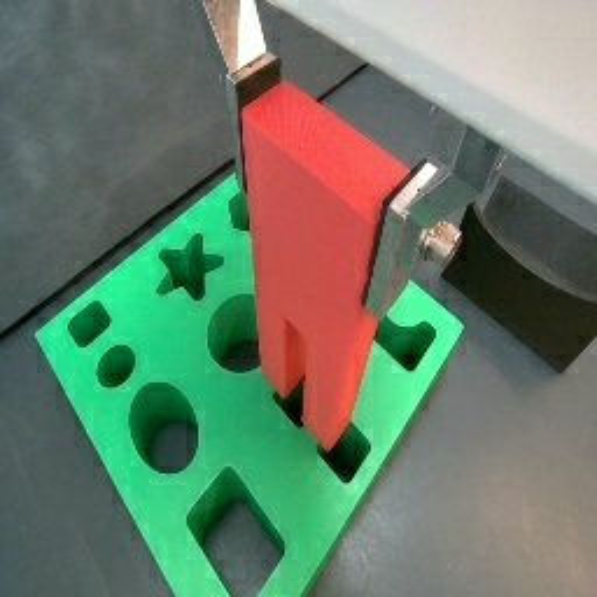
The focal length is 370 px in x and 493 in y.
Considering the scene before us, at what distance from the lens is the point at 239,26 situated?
5.17 inches

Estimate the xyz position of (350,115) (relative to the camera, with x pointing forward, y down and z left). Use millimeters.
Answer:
(488, -187, -80)

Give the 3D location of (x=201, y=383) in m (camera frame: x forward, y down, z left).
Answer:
(0.253, 0.043, 0.062)

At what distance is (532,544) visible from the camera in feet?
0.818

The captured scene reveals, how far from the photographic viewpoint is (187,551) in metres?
0.204

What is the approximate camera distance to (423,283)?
0.357m

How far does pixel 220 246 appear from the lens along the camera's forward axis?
1.025ft

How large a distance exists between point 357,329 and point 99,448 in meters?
0.182

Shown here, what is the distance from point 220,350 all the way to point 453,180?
24.6cm

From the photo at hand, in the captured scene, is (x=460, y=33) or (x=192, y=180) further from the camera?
(x=192, y=180)

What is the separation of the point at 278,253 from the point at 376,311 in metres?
0.050

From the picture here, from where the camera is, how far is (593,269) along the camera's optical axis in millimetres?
341

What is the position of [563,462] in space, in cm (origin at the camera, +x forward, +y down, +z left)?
(27.5, 9.2, -20.7)

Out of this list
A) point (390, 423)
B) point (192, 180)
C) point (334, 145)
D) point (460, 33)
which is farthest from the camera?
point (192, 180)

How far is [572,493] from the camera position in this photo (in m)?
0.265

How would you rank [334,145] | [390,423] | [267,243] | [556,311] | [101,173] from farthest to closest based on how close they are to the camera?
[101,173]
[556,311]
[390,423]
[267,243]
[334,145]

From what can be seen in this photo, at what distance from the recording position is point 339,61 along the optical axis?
510 millimetres

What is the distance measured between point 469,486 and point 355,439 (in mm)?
96

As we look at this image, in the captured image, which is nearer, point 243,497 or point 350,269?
point 350,269

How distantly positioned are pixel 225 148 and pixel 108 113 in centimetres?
13.1

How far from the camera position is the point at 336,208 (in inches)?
4.72

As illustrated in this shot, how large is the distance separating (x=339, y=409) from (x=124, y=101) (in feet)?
1.016
